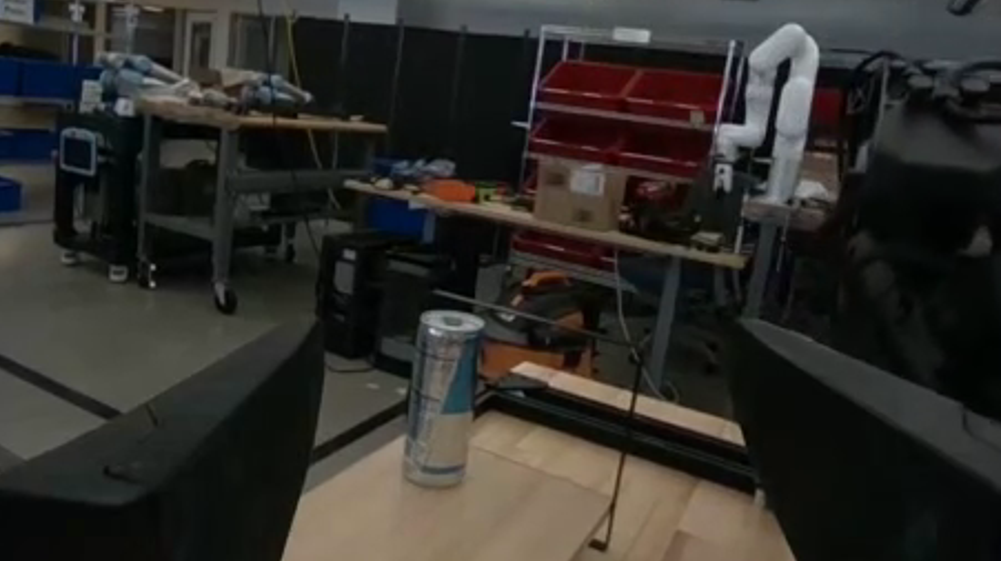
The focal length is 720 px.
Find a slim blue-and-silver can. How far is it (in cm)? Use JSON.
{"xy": [453, 329], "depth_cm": 56.1}
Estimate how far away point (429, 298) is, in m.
3.212
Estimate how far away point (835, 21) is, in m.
4.809
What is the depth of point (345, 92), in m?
4.829
